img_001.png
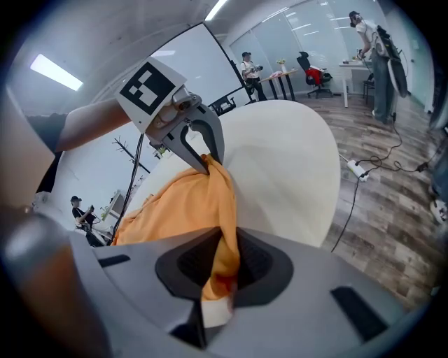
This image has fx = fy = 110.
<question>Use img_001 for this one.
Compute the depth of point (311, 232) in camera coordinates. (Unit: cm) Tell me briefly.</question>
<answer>Roughly 7.8 cm from the viewpoint.</answer>
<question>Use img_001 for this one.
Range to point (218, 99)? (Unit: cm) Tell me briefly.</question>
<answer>103.6 cm from the camera.</answer>
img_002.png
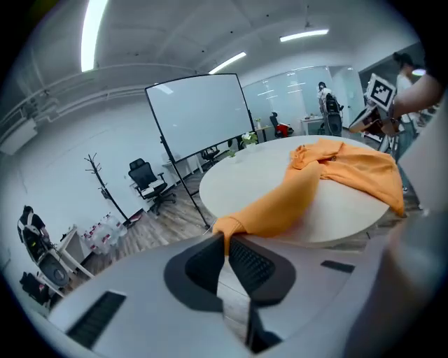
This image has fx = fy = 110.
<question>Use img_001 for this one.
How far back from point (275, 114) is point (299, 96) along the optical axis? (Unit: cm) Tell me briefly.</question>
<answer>Approximately 186.7 cm.</answer>
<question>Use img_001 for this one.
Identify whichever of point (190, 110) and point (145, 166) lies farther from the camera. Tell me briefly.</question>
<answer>Point (145, 166), I'd say.</answer>
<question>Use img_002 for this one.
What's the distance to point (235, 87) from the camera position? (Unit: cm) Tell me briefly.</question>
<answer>Somewhere near 115.8 cm.</answer>
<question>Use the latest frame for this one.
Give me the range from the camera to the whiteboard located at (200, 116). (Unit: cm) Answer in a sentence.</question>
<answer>I'd say 108.4 cm.</answer>
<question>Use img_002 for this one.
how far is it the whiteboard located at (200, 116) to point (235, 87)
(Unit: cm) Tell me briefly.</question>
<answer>Around 70.5 cm, point to point.</answer>
